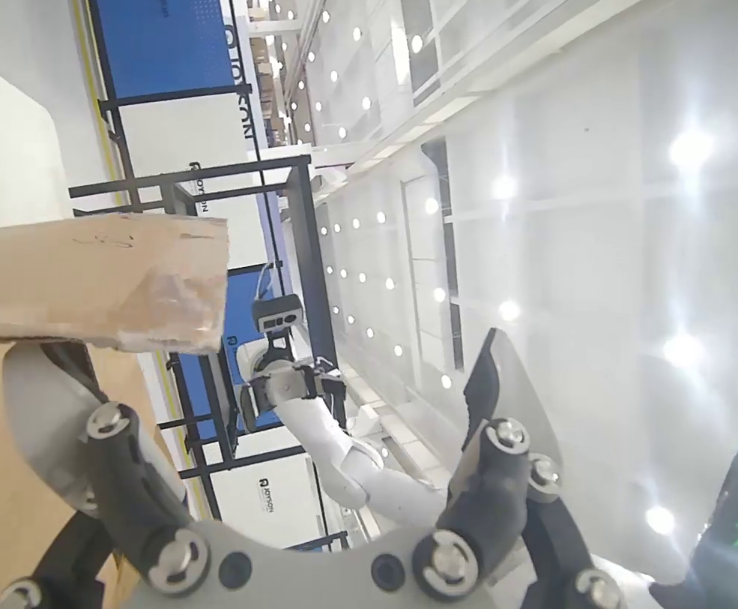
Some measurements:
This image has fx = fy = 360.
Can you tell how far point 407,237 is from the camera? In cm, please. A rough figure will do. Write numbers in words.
Five hundred seventy-six centimetres
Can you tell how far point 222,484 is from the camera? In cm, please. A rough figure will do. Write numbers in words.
Three hundred five centimetres
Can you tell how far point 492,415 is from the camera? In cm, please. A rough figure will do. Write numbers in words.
Nine centimetres
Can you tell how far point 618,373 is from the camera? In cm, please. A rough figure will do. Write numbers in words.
Four hundred seven centimetres
